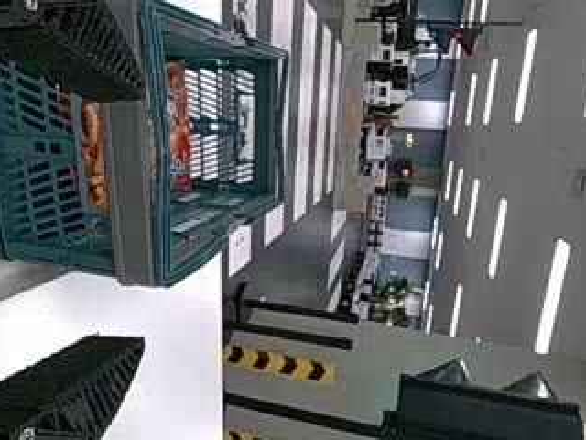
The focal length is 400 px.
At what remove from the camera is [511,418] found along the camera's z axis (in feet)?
5.33

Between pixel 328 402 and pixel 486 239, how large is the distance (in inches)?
211.87

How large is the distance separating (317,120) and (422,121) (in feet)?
25.44

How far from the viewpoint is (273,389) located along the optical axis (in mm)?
2658

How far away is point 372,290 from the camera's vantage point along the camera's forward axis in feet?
34.29

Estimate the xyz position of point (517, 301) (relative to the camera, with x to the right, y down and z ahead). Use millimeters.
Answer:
(2801, 1019, 4925)

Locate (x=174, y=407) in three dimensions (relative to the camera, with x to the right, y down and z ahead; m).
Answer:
(-0.197, 0.313, 0.659)

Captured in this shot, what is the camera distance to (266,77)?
0.52 metres

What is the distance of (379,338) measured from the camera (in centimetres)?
301.7

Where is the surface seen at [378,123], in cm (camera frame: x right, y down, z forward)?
(196.1, -222.7, 914.8)

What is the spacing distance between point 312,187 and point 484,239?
3.73m

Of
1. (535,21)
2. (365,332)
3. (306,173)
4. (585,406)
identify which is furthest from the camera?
(535,21)

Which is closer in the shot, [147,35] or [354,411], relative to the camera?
[147,35]

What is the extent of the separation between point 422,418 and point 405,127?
11.12 m

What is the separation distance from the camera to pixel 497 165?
674.2 cm

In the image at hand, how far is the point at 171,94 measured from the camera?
472 mm

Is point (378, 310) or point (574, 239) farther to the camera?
point (378, 310)

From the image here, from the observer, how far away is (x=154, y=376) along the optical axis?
23.08 inches

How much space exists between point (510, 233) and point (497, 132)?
2.28 m

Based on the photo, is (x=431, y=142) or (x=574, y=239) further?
(x=431, y=142)

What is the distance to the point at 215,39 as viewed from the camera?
0.35m

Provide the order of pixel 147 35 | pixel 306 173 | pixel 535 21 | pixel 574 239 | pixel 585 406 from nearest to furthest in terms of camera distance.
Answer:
pixel 147 35 < pixel 585 406 < pixel 574 239 < pixel 306 173 < pixel 535 21

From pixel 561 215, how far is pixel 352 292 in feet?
20.51
